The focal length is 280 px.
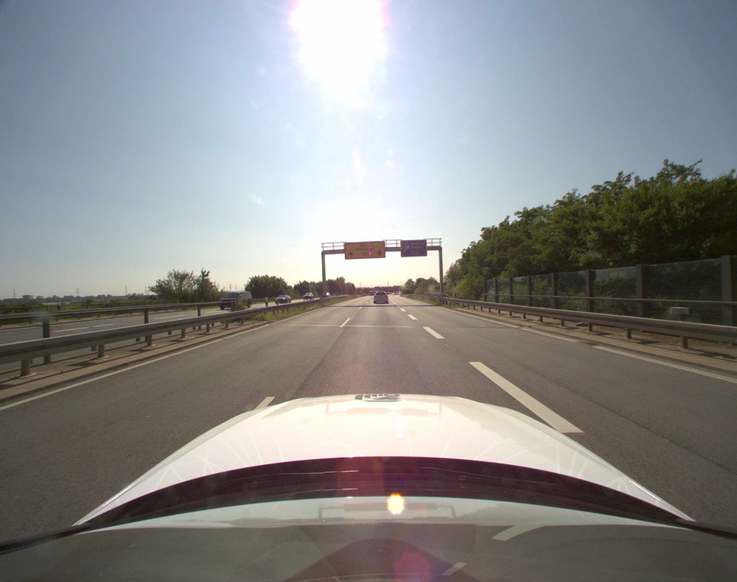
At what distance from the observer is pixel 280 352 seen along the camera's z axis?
709 centimetres

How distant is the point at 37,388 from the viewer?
4399 millimetres

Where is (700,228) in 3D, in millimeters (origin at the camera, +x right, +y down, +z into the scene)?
(17969, -3303, 15158)

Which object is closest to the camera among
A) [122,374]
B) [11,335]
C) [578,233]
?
[122,374]

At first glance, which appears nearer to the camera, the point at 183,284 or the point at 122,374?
the point at 122,374

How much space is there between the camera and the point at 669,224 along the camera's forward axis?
15.9 meters

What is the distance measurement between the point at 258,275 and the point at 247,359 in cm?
5422

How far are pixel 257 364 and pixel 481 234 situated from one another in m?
45.5

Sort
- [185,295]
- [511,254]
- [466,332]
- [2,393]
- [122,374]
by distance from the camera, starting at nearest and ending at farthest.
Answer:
[2,393]
[122,374]
[466,332]
[511,254]
[185,295]

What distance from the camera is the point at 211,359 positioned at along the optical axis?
6357 millimetres

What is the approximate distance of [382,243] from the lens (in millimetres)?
35455

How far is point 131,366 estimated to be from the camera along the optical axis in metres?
5.82

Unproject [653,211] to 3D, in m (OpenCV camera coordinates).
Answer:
(16.85, -4.65, 16.59)

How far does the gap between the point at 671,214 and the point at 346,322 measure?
777 inches

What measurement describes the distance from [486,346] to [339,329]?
588 cm

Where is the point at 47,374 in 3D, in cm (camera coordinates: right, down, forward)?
(-601, 154, 507)

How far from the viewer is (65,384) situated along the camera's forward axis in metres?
4.72

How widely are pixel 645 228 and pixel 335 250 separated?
28.8 metres

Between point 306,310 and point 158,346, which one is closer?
point 158,346

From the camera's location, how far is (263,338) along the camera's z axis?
30.2ft

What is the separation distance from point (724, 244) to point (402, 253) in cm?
2577

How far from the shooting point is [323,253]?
118 feet

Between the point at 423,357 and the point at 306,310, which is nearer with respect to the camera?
the point at 423,357
